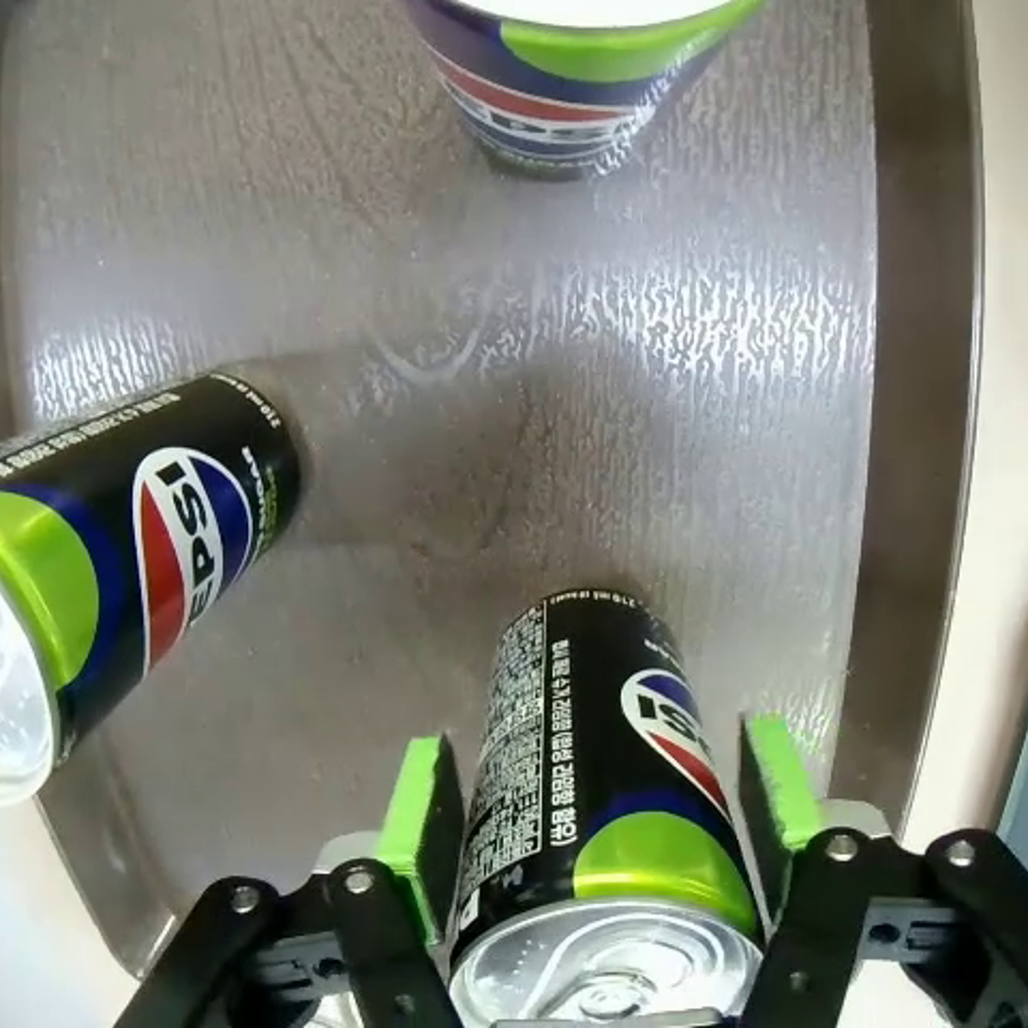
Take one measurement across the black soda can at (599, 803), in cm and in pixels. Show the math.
True size ≈ 4.3 cm
Opposite edges: (470, 810), (725, 797)
Apparent size = √((725 - 470)² + (810 - 797)²) = 255 px
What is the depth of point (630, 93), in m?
0.088
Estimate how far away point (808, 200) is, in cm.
17.6
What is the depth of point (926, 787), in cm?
24.9
